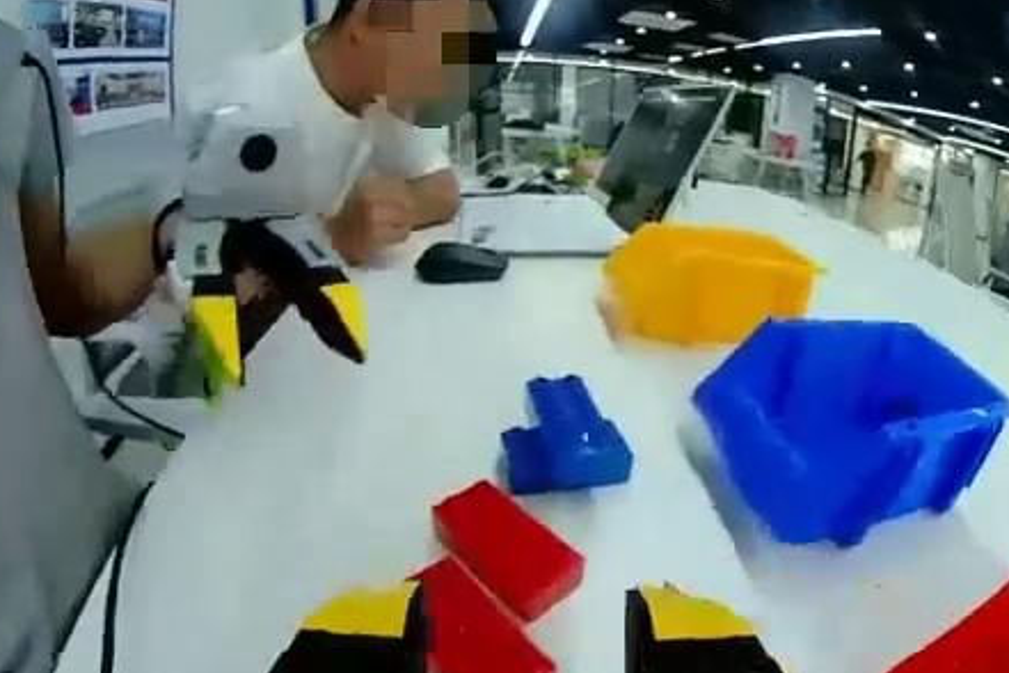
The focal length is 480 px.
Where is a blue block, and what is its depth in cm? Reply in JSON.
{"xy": [573, 449], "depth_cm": 21.7}
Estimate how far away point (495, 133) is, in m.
1.19
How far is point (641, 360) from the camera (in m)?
0.36
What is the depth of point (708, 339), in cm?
38.1
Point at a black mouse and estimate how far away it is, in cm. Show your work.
Position in the image: (451, 262)
Endpoints: (417, 263), (506, 263)
Span in pixels = 506 - 417 = 89 px
Real span ≈ 9.4 cm
Depth = focal length · real span / span in pixels = 480 · 9.4 / 89 = 50.7 cm
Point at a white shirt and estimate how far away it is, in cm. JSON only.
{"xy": [344, 143], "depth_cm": 54.8}
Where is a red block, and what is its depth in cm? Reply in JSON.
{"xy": [506, 548], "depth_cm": 18.3}
